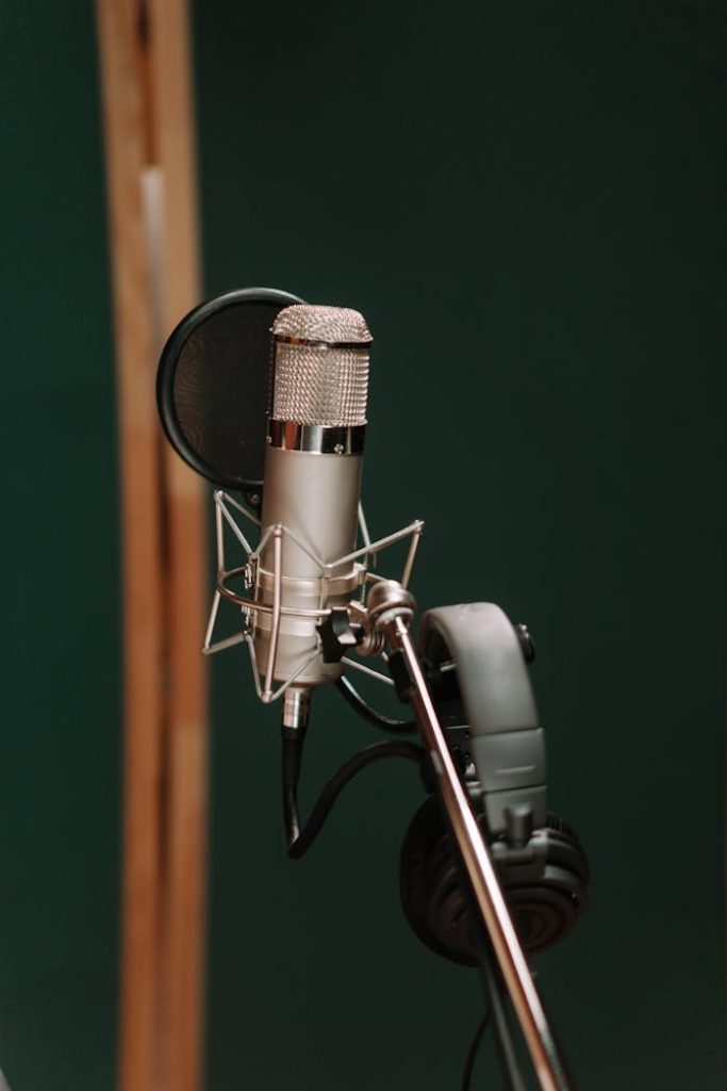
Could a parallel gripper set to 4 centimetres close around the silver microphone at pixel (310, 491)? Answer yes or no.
no
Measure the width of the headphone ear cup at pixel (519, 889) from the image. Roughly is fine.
9 centimetres
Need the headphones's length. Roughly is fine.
19 centimetres
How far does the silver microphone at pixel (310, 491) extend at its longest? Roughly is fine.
23 centimetres
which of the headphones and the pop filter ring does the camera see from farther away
the pop filter ring
